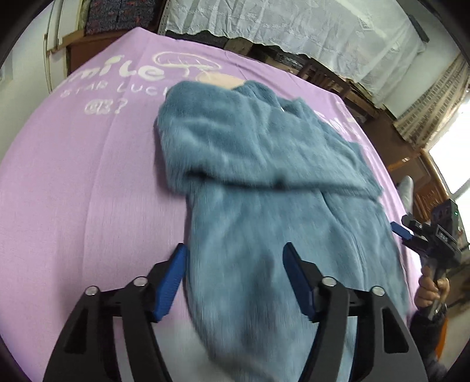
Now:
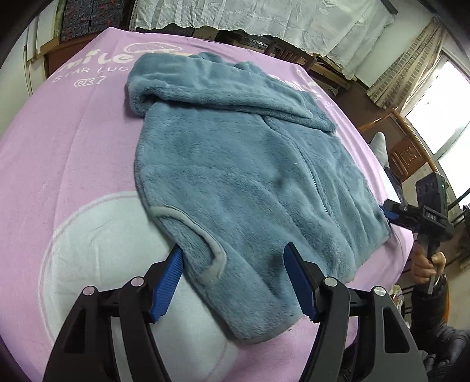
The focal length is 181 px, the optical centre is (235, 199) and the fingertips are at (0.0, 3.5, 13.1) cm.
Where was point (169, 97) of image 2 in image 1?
[227, 181]
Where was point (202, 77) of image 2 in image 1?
[260, 132]
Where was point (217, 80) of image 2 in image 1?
[278, 139]
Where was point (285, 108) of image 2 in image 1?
[347, 185]
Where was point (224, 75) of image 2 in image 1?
[285, 129]
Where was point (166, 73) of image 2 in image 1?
[215, 121]
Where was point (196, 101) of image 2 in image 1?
[261, 185]
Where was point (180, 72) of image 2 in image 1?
[234, 124]
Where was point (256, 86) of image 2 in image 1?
[317, 148]
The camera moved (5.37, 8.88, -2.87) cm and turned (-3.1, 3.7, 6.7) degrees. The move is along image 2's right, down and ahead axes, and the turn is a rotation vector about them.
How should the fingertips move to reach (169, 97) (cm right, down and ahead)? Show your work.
Same point in image 1: (227, 181)
Lens distortion: too large to triangulate
Estimated depth ≈ 16.0 cm
Right of the camera ≈ -7.1 cm
Down from the camera ≈ -10.9 cm
Offset = (right, down, depth) − fingertips = (-7.1, -10.9, 16.0) − (0.0, 3.5, 13.1) = (-7.1, -14.4, 2.9) cm
Between the fingers? no
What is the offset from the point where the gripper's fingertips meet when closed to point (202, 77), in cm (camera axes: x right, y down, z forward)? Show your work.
Same point in image 1: (260, 132)
Lens distortion: too large to triangulate
Estimated depth ≈ 20.4 cm
Right of the camera ≈ -4.6 cm
Down from the camera ≈ -16.8 cm
Offset = (right, down, depth) − fingertips = (-4.6, -16.8, 20.4) − (0.0, 3.5, 13.1) = (-4.6, -20.3, 7.3) cm
Between the fingers? no
